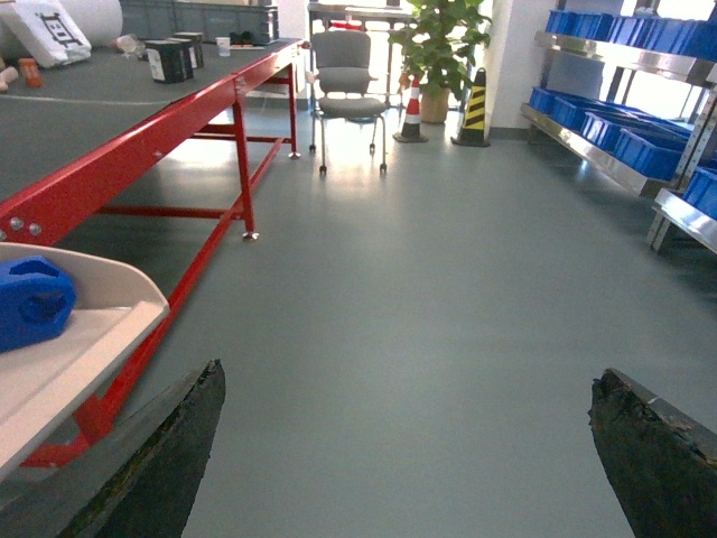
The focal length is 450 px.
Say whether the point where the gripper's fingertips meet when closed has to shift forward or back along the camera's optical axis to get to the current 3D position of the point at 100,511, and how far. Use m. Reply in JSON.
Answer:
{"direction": "back", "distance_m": 0.040}

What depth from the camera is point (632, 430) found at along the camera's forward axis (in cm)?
8.5

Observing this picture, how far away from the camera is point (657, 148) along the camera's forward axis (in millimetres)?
2305

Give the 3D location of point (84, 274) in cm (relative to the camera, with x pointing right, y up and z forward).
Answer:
(-19.9, 0.1, 31.4)

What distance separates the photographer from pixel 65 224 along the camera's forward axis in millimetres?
870

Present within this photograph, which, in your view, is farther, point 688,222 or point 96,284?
point 688,222

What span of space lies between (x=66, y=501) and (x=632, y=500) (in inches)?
3.83

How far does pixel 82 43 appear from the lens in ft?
6.441

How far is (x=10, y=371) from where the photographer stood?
26.7cm

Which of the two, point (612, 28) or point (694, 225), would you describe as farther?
point (612, 28)

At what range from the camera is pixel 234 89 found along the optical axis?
1934 millimetres

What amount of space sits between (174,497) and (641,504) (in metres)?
0.086

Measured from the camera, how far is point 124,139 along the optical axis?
1082mm

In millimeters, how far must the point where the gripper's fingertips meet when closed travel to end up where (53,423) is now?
233

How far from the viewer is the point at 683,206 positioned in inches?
79.42

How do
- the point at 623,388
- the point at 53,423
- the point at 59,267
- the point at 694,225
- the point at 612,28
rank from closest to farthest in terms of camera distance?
the point at 623,388 → the point at 53,423 → the point at 59,267 → the point at 694,225 → the point at 612,28

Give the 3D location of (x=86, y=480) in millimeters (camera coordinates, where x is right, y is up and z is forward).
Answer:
(-41, -30, 66)

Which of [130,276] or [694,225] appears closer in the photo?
[130,276]

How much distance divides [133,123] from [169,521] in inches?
52.32

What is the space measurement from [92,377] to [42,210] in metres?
0.732

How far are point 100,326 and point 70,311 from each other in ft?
0.068

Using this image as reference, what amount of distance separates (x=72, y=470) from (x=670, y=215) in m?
2.511

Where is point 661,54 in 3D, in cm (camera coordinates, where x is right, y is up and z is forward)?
(143.4, 108.2, 218.2)

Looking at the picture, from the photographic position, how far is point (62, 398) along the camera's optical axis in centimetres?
24.5

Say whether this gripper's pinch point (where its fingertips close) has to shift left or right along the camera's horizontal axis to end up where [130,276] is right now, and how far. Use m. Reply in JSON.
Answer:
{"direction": "left", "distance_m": 0.179}

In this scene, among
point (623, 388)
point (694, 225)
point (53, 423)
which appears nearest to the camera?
point (623, 388)

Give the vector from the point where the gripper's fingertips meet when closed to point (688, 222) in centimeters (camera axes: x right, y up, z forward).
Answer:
(141.2, 26.0, 187.6)
